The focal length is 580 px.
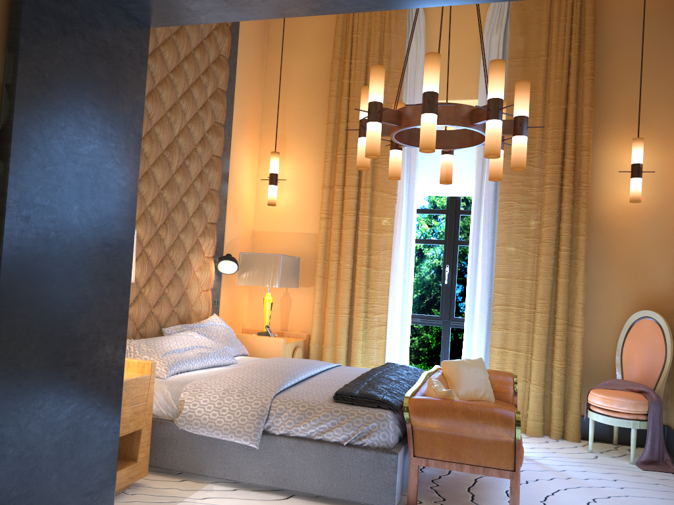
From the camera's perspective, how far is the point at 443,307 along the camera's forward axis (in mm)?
5672

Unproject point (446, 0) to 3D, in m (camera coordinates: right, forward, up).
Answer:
(0.34, 1.83, 0.83)

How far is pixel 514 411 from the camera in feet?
9.98

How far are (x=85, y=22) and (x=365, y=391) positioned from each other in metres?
2.28

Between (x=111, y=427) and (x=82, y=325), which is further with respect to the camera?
(x=111, y=427)

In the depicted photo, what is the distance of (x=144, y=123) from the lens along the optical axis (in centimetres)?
404

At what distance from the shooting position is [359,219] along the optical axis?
557 cm

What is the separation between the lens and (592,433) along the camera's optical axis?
456cm

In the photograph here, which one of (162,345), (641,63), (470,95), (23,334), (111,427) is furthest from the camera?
(470,95)

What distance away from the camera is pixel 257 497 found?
318 centimetres

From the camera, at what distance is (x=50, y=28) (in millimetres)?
1720

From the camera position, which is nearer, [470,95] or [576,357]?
[576,357]

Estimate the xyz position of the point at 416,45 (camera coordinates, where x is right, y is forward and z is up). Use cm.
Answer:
(76, 556, 209)

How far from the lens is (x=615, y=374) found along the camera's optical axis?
5.00 metres

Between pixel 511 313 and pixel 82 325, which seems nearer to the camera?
pixel 82 325

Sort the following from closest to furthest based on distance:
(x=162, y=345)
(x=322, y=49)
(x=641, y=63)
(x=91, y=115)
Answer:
(x=91, y=115)
(x=162, y=345)
(x=641, y=63)
(x=322, y=49)

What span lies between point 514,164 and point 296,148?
116 inches

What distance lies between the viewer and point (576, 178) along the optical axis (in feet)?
16.5

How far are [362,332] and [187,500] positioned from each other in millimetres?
2658

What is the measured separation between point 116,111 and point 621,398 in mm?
4011

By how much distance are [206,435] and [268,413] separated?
37 centimetres

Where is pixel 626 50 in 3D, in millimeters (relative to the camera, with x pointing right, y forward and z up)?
(2532, 5107, 1873)

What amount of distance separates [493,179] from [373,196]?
70.5 inches
